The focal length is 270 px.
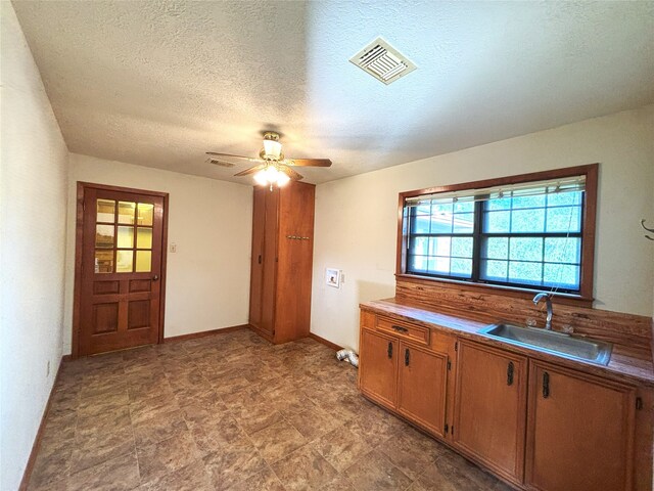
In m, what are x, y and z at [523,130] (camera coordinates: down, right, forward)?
(-0.91, 1.55, 2.14)

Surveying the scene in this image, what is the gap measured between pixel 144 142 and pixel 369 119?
2.23 metres

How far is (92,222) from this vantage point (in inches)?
129

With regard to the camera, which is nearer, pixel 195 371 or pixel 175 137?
pixel 175 137

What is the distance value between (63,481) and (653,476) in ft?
10.3

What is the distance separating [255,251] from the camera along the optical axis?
4438 millimetres

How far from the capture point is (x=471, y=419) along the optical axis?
189 cm

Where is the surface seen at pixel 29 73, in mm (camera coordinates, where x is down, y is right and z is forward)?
(-895, -1549, 1407)

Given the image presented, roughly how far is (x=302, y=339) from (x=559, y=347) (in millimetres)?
3107

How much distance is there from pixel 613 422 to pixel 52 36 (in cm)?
339

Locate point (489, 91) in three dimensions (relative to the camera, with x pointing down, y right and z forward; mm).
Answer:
(-927, 983, 1632)

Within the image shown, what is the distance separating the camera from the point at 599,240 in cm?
188

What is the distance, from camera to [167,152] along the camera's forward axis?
297 centimetres

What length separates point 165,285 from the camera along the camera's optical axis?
3.76 m

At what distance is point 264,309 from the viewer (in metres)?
4.18

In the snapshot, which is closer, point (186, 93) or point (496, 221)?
point (186, 93)

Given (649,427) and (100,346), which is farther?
(100,346)

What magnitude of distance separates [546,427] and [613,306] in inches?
37.1

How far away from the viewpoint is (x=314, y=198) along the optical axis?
4289 millimetres

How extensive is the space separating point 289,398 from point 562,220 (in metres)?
2.77

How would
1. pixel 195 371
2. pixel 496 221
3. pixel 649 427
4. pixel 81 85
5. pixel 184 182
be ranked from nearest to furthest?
pixel 649 427 < pixel 81 85 < pixel 496 221 < pixel 195 371 < pixel 184 182

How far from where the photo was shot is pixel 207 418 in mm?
2248

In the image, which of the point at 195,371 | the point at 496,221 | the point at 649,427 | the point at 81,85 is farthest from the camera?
the point at 195,371
